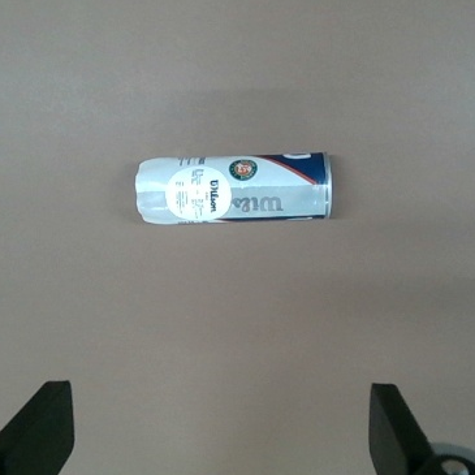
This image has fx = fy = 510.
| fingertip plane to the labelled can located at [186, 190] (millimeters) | 384 |
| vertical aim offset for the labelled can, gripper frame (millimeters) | up 64 |
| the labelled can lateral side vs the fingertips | left |
